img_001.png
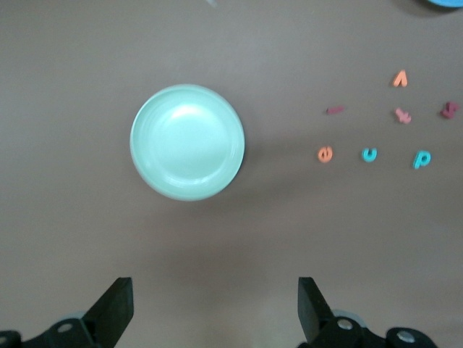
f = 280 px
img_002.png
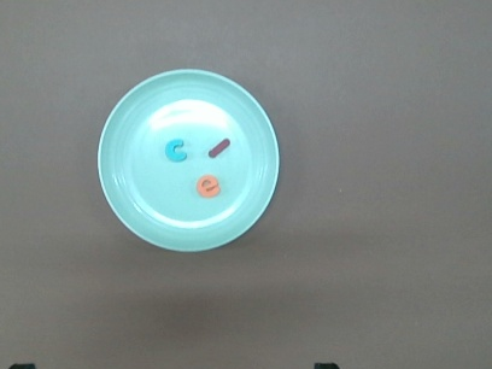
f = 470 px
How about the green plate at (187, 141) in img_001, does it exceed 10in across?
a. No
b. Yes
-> a
